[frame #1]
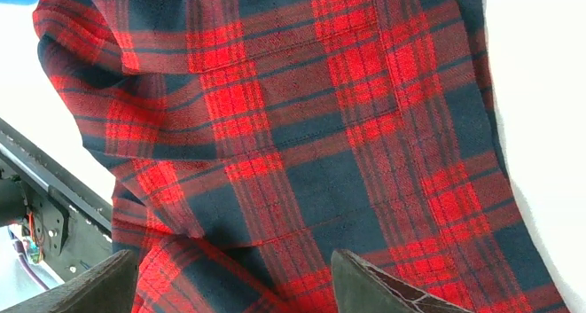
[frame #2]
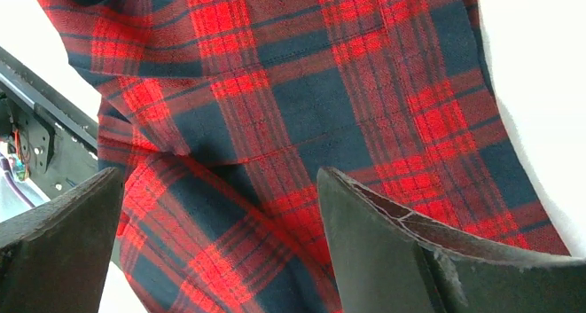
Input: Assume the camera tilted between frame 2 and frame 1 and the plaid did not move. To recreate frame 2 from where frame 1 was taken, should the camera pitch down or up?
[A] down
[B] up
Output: [A] down
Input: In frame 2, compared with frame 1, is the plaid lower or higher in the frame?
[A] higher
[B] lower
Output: [A] higher
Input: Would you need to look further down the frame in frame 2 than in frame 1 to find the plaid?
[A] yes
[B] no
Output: [B] no
